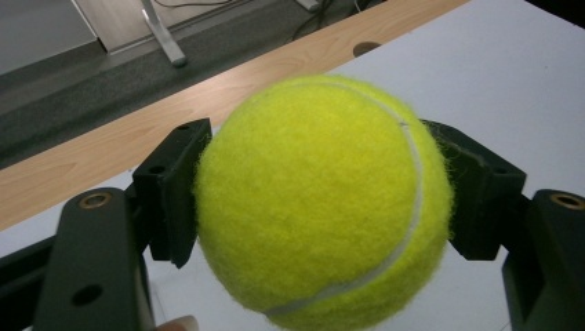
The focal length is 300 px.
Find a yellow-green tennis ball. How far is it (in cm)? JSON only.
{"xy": [323, 193], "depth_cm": 7.0}
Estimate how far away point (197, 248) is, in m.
0.258
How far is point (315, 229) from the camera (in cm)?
6.9
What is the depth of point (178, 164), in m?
0.082
